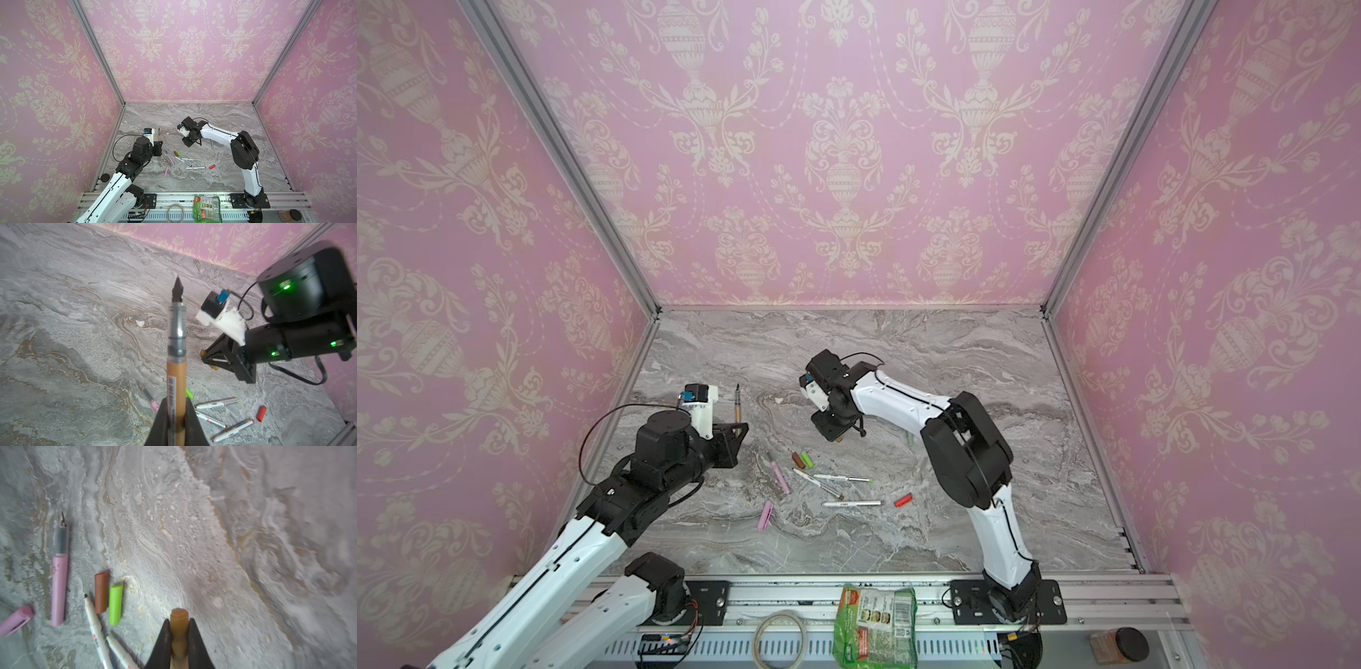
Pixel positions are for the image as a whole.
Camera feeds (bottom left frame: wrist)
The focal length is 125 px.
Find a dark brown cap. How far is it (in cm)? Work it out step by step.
Position in the image: (100, 592)
Endpoints: (101, 573), (101, 613)
Span in the image = 613 - 573 = 40 px
Physical span ≈ 4.2 cm
Distance from the camera = focal length * physical span / span in the image = 125 * 4.2 / 40 = 13.1 cm
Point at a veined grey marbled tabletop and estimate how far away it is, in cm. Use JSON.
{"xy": [193, 523], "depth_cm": 12.0}
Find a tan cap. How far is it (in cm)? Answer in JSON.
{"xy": [179, 615], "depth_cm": 8.0}
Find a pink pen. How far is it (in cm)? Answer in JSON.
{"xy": [59, 588], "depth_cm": 13.7}
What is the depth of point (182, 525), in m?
0.122
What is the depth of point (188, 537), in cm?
12.3
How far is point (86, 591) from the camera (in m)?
0.144
